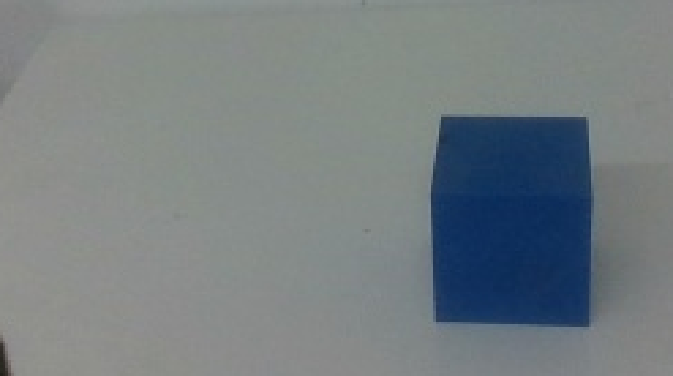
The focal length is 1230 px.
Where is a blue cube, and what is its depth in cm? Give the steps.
Position in the image: (513, 222)
Edge pixels: (509, 322), (514, 118)
Size in pixels = √((514 - 509)² + (322 - 118)²) = 204 px
True size ≈ 6.9 cm
Distance from the camera = focal length × true size / size in pixels = 1230 × 6.9 / 204 = 41.6 cm
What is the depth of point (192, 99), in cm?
58.3
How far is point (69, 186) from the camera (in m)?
0.52
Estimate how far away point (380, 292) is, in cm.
43.2
